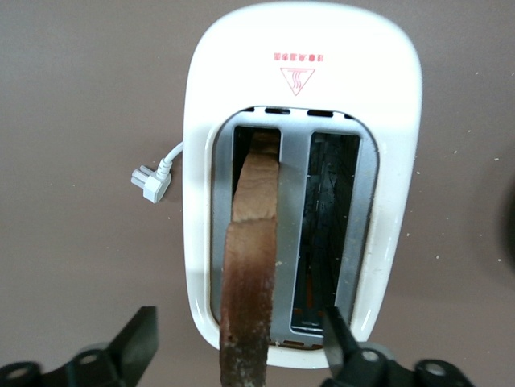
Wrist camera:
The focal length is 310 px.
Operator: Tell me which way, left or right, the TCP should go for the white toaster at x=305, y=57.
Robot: Right.
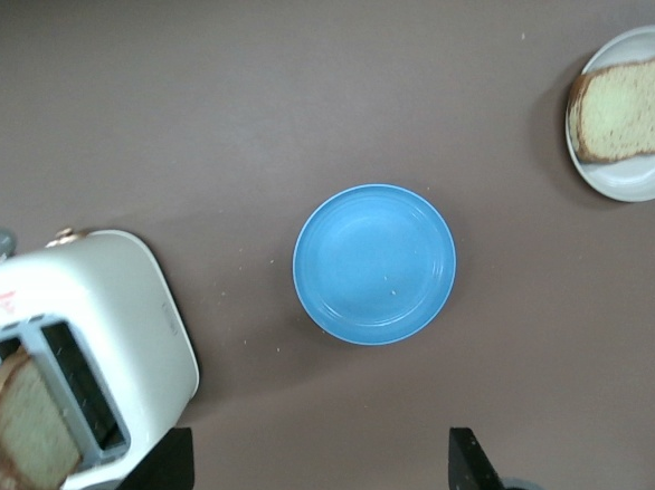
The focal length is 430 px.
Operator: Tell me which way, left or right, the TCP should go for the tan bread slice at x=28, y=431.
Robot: Left.
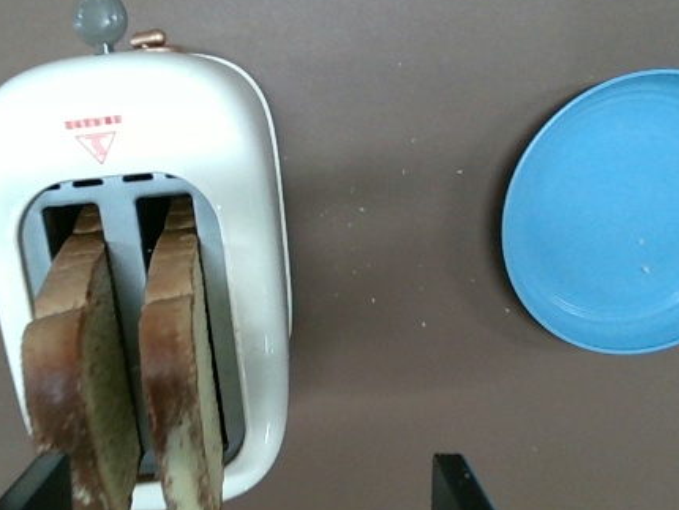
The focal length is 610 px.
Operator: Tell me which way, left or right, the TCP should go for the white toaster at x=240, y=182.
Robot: Left.
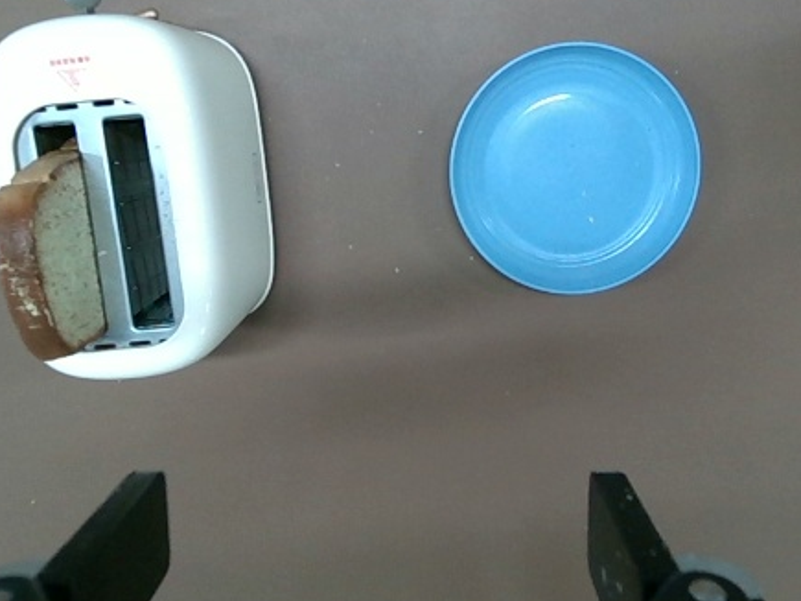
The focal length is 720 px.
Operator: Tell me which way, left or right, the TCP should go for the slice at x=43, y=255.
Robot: Left.
